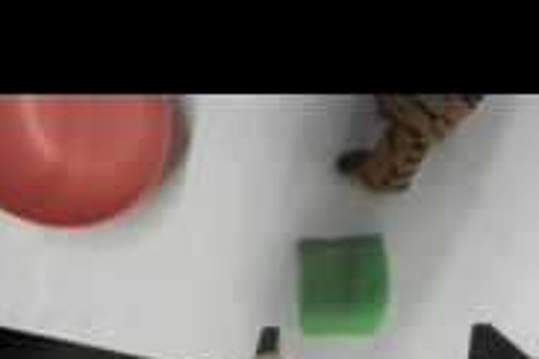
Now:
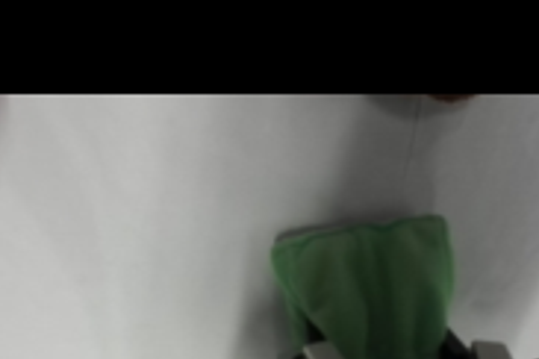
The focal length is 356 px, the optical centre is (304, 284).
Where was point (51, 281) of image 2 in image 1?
[193, 263]
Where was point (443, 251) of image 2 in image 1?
[381, 260]
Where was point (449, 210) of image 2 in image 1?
[390, 238]
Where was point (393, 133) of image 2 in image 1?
[364, 202]
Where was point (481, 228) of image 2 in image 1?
[406, 247]
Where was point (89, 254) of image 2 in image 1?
[214, 251]
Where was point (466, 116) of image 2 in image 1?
[399, 196]
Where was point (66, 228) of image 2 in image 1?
[205, 238]
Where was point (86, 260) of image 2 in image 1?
[212, 253]
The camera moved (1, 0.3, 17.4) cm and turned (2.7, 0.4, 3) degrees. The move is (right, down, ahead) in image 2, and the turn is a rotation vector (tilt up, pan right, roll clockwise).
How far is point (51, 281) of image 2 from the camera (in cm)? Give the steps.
Same point in image 1: (193, 263)
Lens distortion: small
Without the rotation = (193, 263) rotated by (-2.7, -0.4, -3) degrees = (190, 286)
Disparity in x = 190 - 51 = 139 px
Pixels from centre = 190 - 304 = -114 px
Depth = (focal length · move right - pixels from centre · move ahead) / disparity = (356 · 1 - (-114) · 17.4) / 139 = (356 - (-1983.6)) / 139 = 2339.6 / 139 = 16.8 cm
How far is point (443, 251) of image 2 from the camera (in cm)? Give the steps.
Same point in image 1: (381, 260)
Lens distortion: small
Without the rotation = (381, 260) rotated by (-2.7, -0.4, -3) degrees = (377, 273)
Disparity in x = 377 - 443 = -66 px
Pixels from centre = 377 - 304 = 73 px
Depth = (focal length · move right - pixels from centre · move ahead) / disparity = (356 · 1 - 73 · 17.4) / (-66) = (356 - 1270.2) / (-66) = -914.2 / (-66) = 13.9 cm
